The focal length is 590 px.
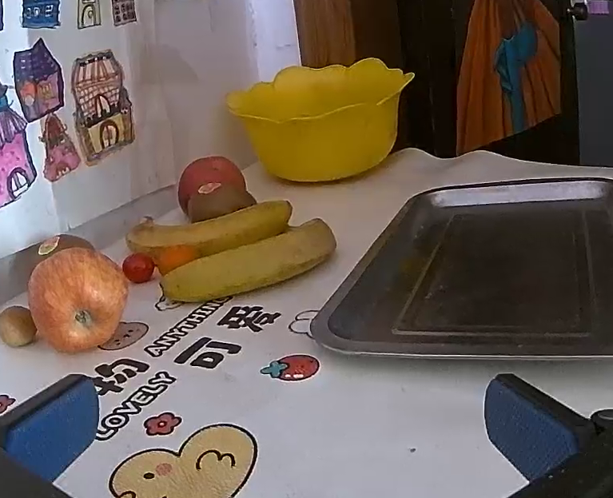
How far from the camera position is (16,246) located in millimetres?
440

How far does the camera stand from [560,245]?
0.413 m

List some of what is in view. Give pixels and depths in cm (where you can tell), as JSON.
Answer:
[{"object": "white printed cloth", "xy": [364, 428], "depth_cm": 26.6}, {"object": "small brown fruit", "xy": [16, 324], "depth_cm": 36.2}, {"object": "red-orange apple", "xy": [77, 296], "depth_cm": 33.7}, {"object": "metal tray", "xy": [500, 268], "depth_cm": 40.1}, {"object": "yellow bowl", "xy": [321, 121], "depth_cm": 59.7}, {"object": "cherry tomato", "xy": [139, 266]}]

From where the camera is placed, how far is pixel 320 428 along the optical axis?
0.271 meters

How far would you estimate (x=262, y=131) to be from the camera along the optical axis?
626 mm

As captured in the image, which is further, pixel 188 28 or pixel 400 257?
pixel 188 28

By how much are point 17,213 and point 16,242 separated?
24 millimetres

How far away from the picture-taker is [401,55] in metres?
0.933

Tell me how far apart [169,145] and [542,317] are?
442mm

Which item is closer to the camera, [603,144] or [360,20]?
[360,20]

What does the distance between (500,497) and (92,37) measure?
1.662 ft

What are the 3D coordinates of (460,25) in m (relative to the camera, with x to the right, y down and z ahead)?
(0.284, -0.407, 1.016)

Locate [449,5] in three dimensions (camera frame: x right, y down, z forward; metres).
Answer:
(0.256, -0.430, 0.979)

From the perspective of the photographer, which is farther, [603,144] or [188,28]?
[603,144]

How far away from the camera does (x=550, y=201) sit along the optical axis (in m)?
0.495

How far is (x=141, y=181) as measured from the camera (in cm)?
58.9

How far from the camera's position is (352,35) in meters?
0.740

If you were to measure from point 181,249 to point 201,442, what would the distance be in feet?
0.687
